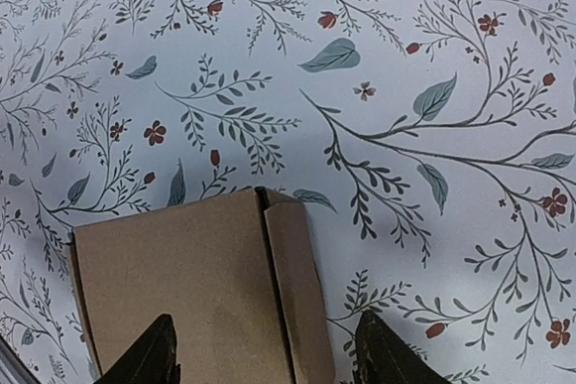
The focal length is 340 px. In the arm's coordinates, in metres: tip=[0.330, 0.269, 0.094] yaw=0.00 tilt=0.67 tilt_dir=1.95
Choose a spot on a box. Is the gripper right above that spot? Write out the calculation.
Box: pixel (223, 262)
Going straight down, the gripper lands at: (281, 311)
Error right in the picture ≈ -0.023 m
Error up in the picture ≈ 0.018 m
Picture right, in the arm's axes = (cos(yaw), sin(yaw)) = (cos(0.00), sin(0.00)) = (1.000, 0.000)
Picture up, in the arm's axes = (-sin(yaw), cos(yaw)) = (0.000, 1.000)
Move = error right × picture right + error up × picture up = -0.023 × (1.000, 0.000) + 0.018 × (0.000, 1.000) = (-0.023, 0.018) m
New position = tip + move = (0.330, 0.269) + (-0.023, 0.018) = (0.307, 0.287) m
Length of the move = √((-0.023)² + 0.018²) = 0.029 m
Lined up (within 0.02 m)? 0.029 ≥ 0.02, so no
